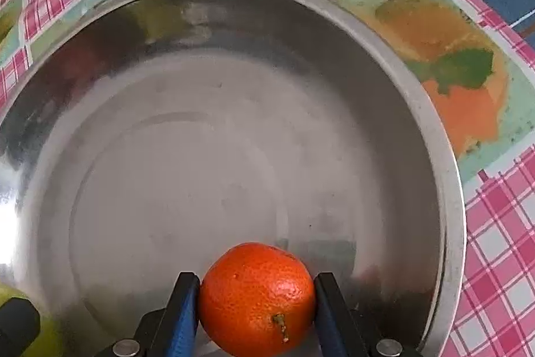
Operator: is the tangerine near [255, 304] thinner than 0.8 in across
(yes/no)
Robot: No
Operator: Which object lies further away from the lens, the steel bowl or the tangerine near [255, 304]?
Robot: The steel bowl
